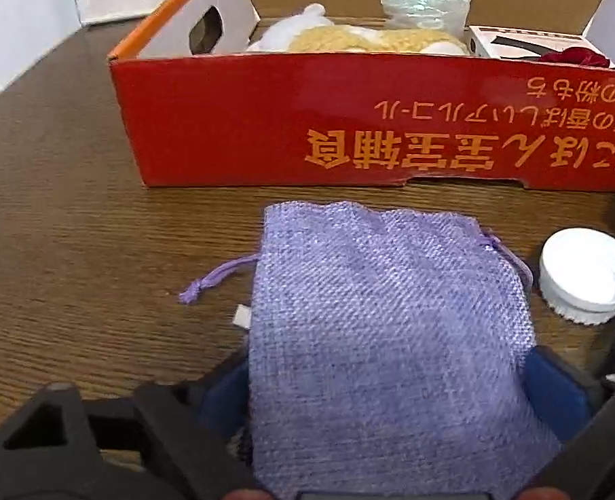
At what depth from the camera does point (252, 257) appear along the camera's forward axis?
208 millimetres

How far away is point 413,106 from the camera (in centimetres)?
20.0

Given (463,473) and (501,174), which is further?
(501,174)

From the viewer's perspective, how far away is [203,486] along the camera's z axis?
66mm

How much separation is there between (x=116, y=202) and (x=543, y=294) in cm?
20.3

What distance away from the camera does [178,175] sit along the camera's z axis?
24.1 centimetres

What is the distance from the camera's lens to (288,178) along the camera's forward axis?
236 mm

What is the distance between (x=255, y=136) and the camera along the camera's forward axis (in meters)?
0.22

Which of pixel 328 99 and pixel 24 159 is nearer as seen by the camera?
pixel 328 99

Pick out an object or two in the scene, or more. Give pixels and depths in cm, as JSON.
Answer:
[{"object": "orange cardboard tray", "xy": [435, 144], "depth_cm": 21.4}, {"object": "white ribbed cap", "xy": [589, 276], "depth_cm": 16.8}, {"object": "purple woven drawstring pouch", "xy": [387, 306], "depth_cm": 15.1}, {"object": "brown table", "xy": [27, 252], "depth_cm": 22.4}]

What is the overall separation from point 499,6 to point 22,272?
0.39 meters

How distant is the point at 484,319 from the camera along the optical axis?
0.14 m

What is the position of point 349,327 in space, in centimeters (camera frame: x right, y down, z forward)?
(1.2, 2.2, 14.7)

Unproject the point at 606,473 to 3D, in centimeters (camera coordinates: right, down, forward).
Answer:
(4.2, 3.4, 5.9)

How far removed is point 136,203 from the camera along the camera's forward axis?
244 mm

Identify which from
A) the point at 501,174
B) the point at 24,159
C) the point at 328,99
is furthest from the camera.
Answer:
the point at 24,159

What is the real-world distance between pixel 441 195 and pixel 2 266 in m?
0.22

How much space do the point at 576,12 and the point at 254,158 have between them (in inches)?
12.67
